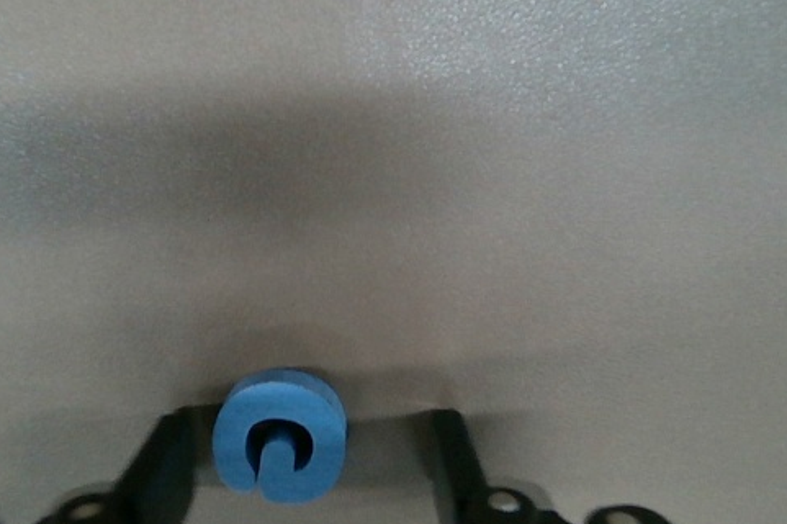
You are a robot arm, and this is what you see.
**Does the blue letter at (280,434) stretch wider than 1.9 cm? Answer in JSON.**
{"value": true}

